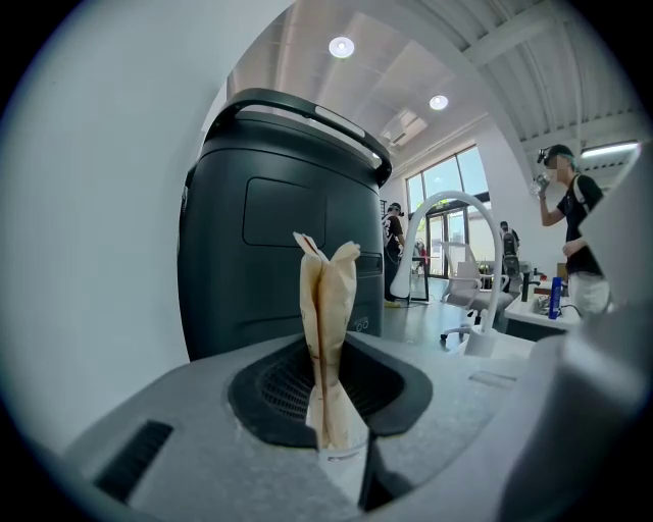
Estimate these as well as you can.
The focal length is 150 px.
Input: How far into the scene is pixel column 397, row 144, counting from the camera? (in mm)
Output: ~4641 millimeters
Input: What's the z-distance of pixel column 310, row 210 from the camera? (in mm)
Output: ~298 millimeters
Input: What's the camera's distance to the tan paper wrapper at pixel column 327, row 306? (in mm)
Output: ~84 millimeters
Input: What's the camera's distance to pixel column 394, row 303? (in mm)
Output: ~2195 millimeters
Input: Pixel column 281, row 235 or pixel column 329, row 359: which one is nearer the camera?
Output: Pixel column 329, row 359
Input: Estimate how far from the lens pixel column 461, row 335 is. (in mm)
Output: ~1111 millimeters
